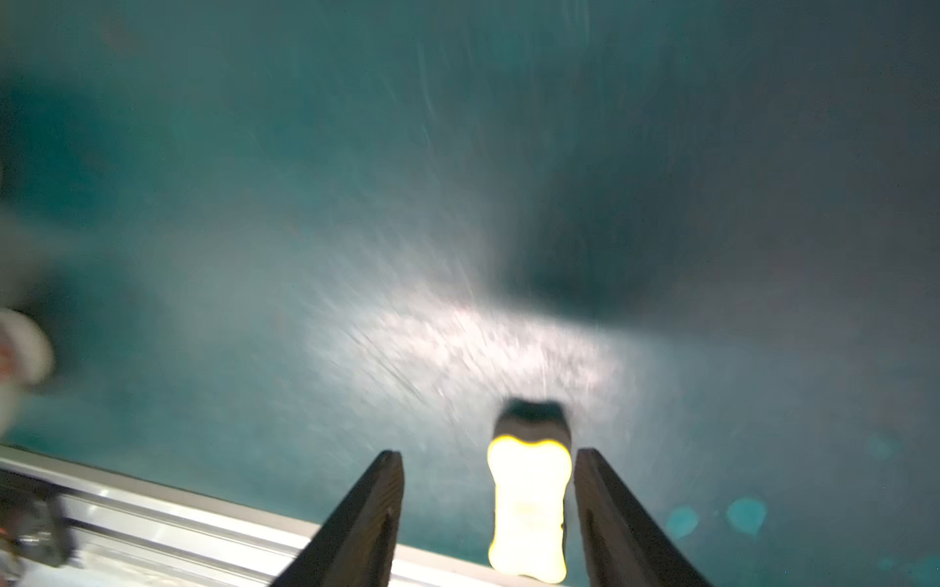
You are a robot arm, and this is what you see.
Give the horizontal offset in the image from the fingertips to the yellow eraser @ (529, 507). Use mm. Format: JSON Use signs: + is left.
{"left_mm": -20}
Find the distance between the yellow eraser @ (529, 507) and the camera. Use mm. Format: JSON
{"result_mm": 153}
